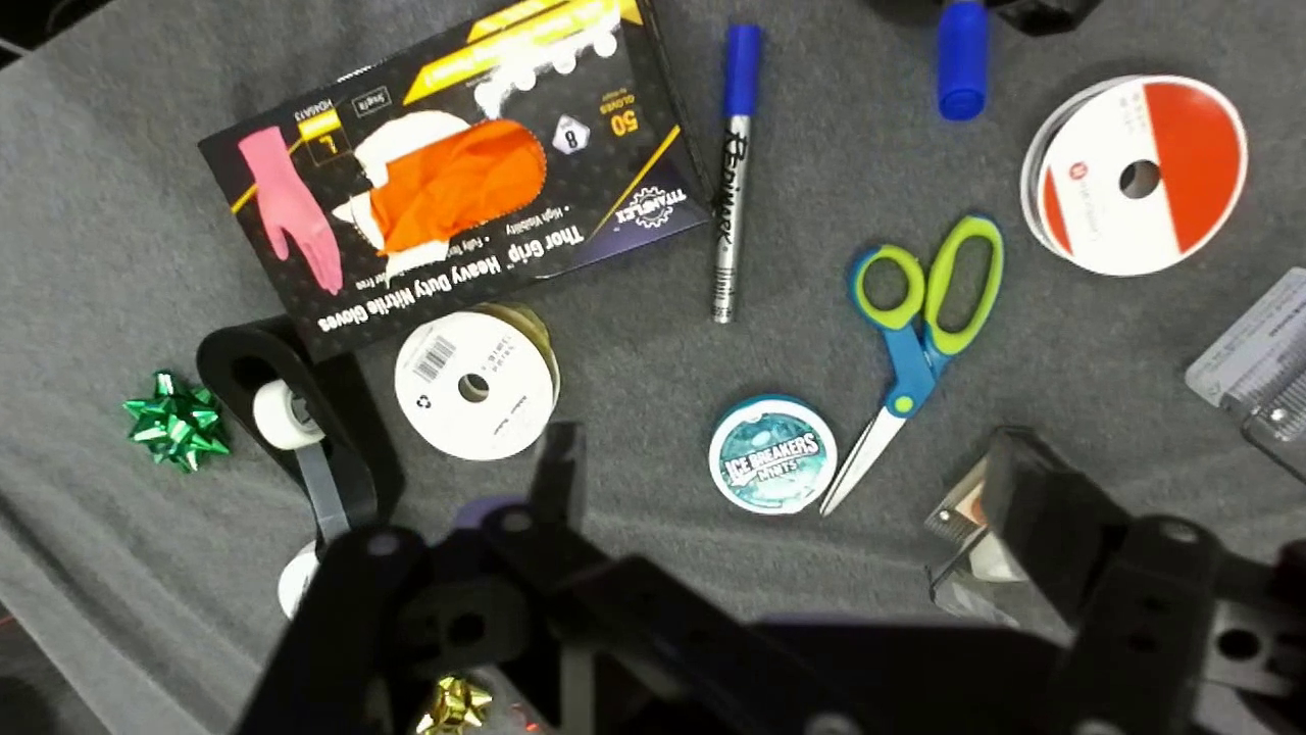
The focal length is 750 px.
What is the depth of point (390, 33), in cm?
41.1
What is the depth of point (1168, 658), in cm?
8.1
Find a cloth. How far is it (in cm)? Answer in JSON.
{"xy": [147, 552], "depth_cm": 55.6}
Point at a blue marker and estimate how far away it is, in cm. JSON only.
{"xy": [967, 90], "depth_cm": 25.5}
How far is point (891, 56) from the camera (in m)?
0.40
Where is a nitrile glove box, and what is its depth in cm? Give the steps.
Pixel: (487, 164)
Edges: (252, 243), (674, 90)
Span in the image = √((674 − 252)² + (243 − 90)²) = 449 px
Physical span ≈ 23.9 cm
Depth = focal length × physical span ÷ span in the image = 750 × 23.9 ÷ 449 = 39.9 cm
